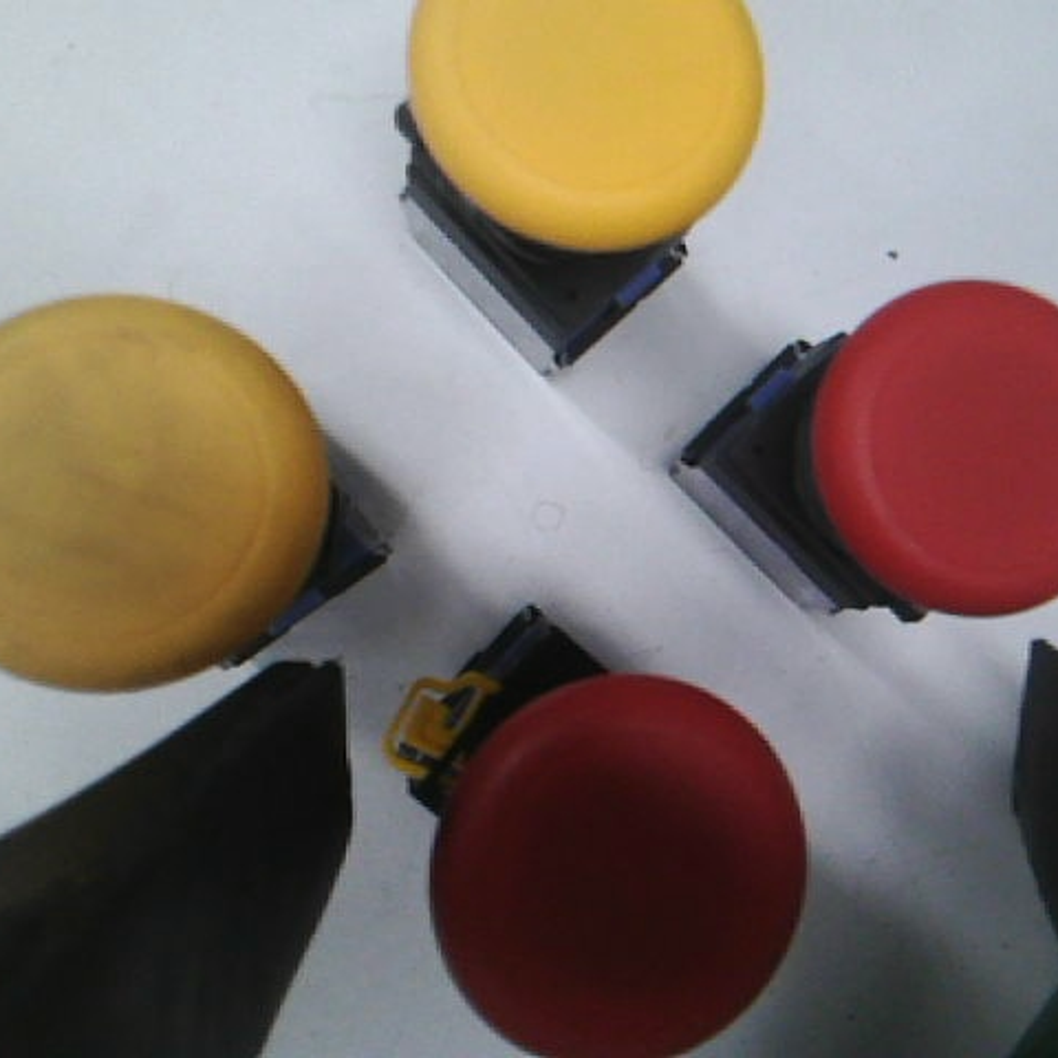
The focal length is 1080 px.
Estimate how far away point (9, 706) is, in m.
0.167
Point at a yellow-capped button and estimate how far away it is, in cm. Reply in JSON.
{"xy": [155, 461], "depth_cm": 10.3}
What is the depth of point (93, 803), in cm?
8.3
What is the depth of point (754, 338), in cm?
19.5
